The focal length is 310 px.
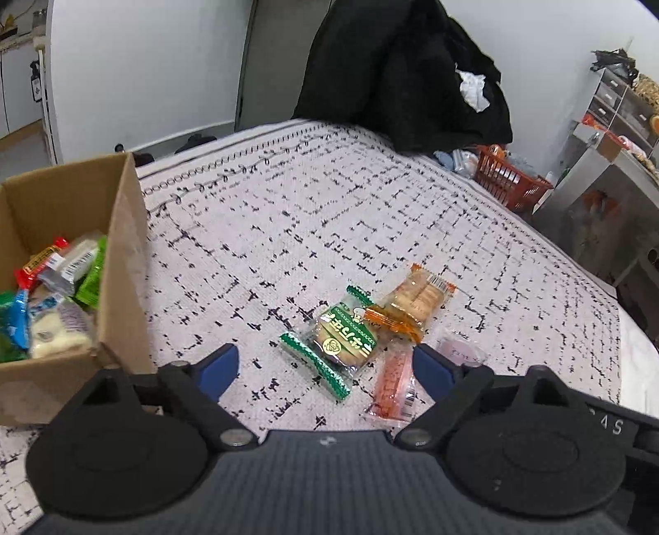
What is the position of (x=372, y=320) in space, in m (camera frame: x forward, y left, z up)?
(0.222, -0.034, -0.034)

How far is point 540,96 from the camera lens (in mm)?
600

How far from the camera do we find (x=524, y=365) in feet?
0.779

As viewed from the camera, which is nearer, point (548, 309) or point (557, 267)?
point (548, 309)

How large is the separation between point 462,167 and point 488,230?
173 millimetres

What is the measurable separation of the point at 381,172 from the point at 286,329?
0.945ft

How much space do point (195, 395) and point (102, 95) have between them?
4.231 feet

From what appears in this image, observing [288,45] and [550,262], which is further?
[288,45]

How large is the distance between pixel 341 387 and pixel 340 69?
495 millimetres

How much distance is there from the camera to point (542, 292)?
319 millimetres

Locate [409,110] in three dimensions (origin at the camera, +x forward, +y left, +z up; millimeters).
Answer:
(455, -141, 278)

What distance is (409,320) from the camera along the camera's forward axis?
213mm

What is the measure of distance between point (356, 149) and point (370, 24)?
22.9cm

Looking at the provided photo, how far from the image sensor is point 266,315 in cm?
23.9

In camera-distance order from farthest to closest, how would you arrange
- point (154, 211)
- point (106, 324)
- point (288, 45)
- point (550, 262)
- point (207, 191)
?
1. point (288, 45)
2. point (550, 262)
3. point (207, 191)
4. point (154, 211)
5. point (106, 324)

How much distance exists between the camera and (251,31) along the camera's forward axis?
3.537 feet

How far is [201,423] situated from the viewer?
6.3 cm

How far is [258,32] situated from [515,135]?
117.7 cm

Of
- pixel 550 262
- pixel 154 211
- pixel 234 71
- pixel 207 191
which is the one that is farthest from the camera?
pixel 234 71

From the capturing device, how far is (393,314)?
21.7 cm

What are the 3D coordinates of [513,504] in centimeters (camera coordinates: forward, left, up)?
(3.4, -3.3, -4.0)

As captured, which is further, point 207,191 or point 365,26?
point 365,26

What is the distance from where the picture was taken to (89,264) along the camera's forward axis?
7.62 inches
